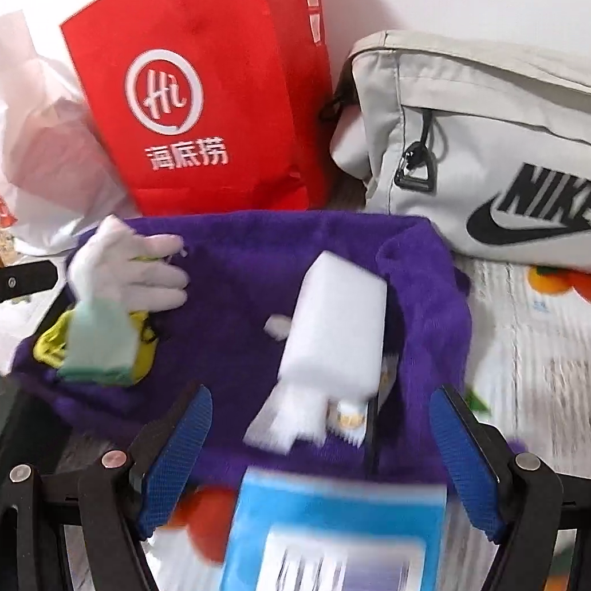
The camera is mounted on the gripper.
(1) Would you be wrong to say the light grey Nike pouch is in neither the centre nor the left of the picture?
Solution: no
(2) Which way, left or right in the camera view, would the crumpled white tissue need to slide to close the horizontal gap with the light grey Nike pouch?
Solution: right
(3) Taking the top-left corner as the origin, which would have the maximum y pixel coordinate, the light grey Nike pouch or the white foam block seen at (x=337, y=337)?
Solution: the white foam block
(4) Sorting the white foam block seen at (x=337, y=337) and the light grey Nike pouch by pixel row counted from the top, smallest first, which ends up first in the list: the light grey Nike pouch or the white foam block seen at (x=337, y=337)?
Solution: the light grey Nike pouch
